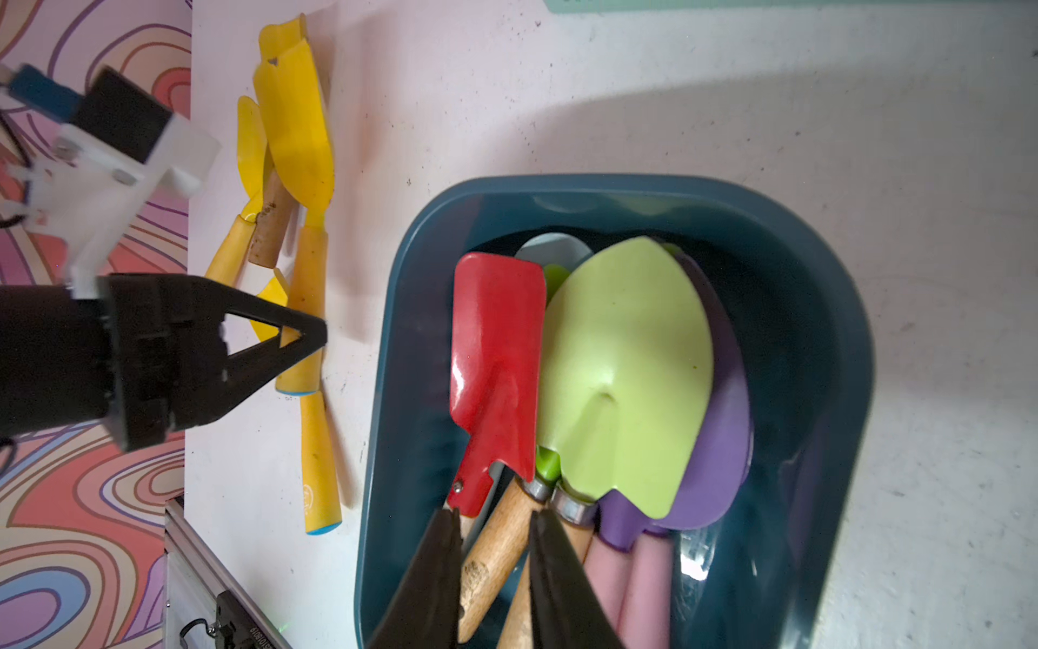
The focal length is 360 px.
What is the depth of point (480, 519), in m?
0.183
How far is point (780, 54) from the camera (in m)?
0.141
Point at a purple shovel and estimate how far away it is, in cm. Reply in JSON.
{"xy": [719, 463], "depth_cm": 13.1}
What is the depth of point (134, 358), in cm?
15.0
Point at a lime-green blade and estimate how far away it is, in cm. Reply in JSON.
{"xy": [629, 348], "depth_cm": 13.7}
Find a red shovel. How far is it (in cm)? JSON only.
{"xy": [499, 285], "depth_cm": 16.4}
